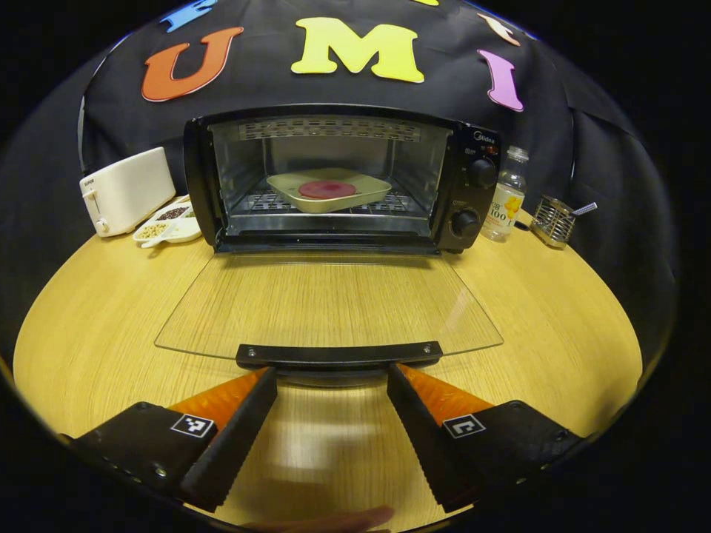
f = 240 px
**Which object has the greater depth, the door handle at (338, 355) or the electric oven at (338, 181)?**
the electric oven

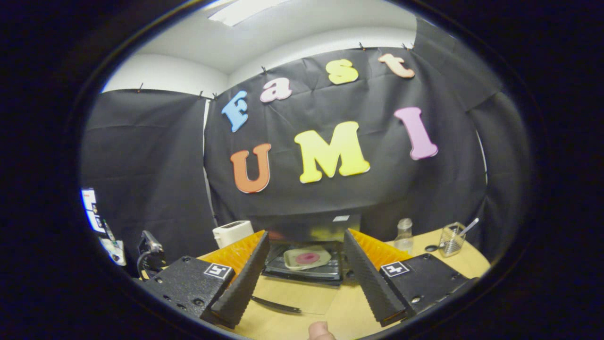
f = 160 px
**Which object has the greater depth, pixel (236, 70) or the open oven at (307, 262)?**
pixel (236, 70)

